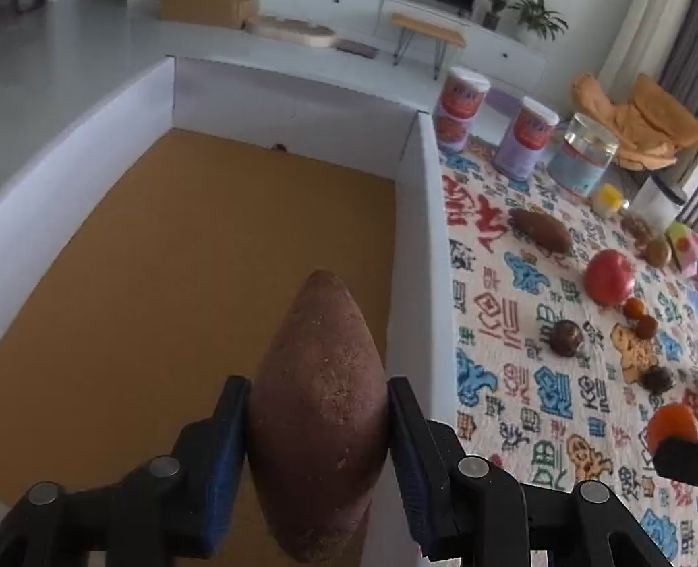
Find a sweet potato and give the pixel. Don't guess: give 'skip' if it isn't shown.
[319, 414]
